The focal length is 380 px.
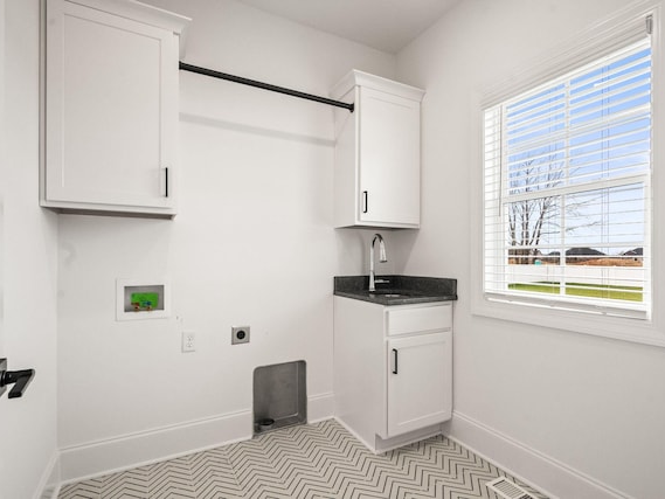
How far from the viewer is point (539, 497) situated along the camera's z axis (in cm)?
182

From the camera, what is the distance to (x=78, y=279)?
2.02m

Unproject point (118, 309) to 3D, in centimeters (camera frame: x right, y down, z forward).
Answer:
(-115, 32, 210)

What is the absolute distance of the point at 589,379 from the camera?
170cm

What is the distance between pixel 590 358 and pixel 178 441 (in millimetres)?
2206

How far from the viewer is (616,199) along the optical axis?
5.38 ft

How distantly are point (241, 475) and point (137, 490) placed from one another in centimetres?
49

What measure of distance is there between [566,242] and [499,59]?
1.11 meters

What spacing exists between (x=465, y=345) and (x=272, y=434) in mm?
1347

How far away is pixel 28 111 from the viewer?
1.56m

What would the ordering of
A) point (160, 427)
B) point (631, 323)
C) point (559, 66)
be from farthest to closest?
point (160, 427) → point (559, 66) → point (631, 323)

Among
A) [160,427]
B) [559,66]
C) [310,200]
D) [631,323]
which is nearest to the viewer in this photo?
[631,323]

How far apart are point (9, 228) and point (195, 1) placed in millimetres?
1744

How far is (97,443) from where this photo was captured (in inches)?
80.8

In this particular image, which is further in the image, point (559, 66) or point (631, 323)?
point (559, 66)

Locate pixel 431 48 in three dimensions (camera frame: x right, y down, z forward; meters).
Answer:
(0.69, -1.40, 2.65)

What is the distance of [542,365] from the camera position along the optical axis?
1892 mm

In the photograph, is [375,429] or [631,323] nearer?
[631,323]

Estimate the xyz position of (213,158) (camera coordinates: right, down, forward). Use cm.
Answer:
(-72, -55, 236)

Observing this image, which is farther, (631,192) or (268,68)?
(268,68)

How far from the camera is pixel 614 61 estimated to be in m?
1.66

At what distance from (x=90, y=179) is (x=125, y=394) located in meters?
1.16

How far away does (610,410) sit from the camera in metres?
1.62
